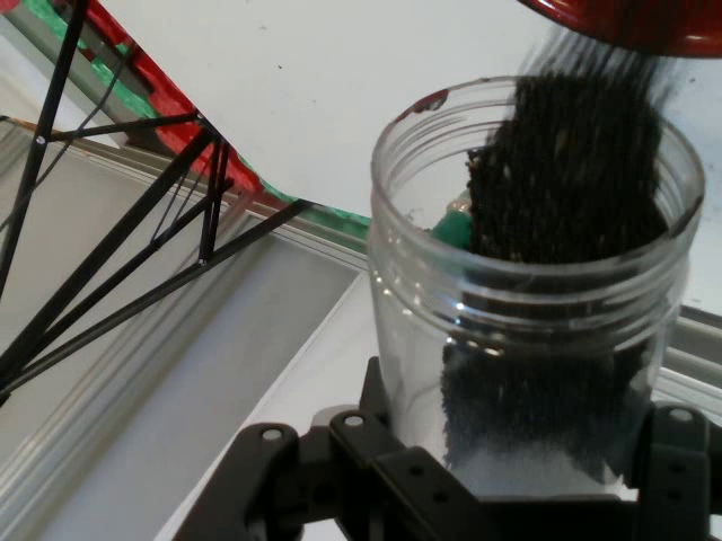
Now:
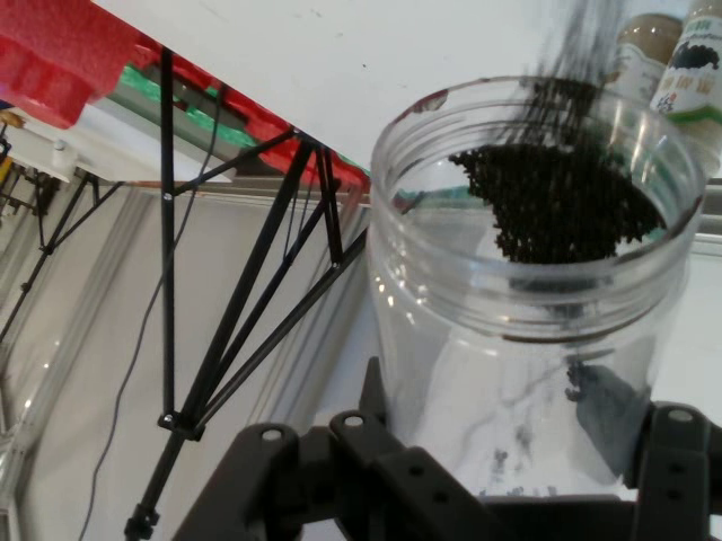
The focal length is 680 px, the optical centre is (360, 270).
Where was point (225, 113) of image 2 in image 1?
[129, 74]
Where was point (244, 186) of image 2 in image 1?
[130, 157]
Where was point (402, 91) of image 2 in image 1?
[311, 106]
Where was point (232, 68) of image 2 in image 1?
[147, 29]
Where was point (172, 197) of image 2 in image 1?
[44, 142]
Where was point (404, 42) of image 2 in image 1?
[324, 57]
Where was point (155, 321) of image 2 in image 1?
out of view
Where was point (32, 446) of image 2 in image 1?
out of view
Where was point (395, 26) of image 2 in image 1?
[319, 39]
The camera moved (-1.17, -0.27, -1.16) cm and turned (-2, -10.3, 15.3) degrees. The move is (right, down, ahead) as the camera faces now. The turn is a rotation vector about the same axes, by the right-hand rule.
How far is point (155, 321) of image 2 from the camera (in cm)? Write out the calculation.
Same point in image 1: out of view, so can't triangulate
Estimated depth: about 234.7 cm
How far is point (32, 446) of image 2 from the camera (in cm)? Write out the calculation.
Same point in image 1: out of view, so can't triangulate
Estimated depth: about 304.0 cm
